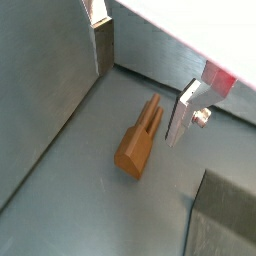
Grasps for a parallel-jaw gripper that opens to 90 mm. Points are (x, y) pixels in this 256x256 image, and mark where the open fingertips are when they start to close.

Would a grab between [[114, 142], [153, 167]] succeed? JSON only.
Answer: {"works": true}

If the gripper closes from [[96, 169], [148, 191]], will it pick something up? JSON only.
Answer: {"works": false, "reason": "slips"}

